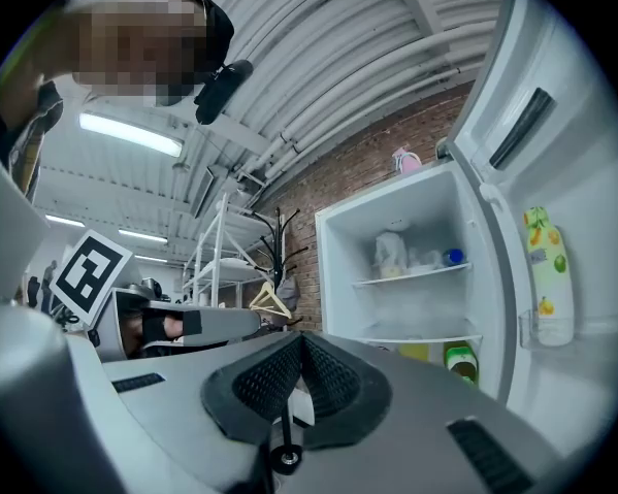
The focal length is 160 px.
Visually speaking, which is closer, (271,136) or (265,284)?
(265,284)

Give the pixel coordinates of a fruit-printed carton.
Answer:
(545, 283)

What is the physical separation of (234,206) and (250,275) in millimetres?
816

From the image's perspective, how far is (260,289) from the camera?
199.9 centimetres

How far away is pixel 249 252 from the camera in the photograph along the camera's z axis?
239.3 cm

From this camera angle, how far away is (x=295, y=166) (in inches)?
69.23

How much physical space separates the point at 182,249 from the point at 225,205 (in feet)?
11.436

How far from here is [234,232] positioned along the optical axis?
161.9 centimetres

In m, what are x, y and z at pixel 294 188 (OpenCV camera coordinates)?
(-0.172, -0.712, 1.812)

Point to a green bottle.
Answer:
[460,361]

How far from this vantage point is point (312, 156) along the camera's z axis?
5.350 feet

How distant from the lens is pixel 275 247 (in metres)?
0.942

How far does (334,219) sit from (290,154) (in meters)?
1.316

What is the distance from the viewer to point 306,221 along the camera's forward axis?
1.522 metres

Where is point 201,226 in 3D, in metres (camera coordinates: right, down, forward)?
(-2.491, -0.493, 3.170)

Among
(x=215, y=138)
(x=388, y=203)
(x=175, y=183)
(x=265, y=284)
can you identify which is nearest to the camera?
(x=388, y=203)

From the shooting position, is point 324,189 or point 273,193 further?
point 273,193

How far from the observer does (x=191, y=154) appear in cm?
169.5

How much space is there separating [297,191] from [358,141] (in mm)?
835
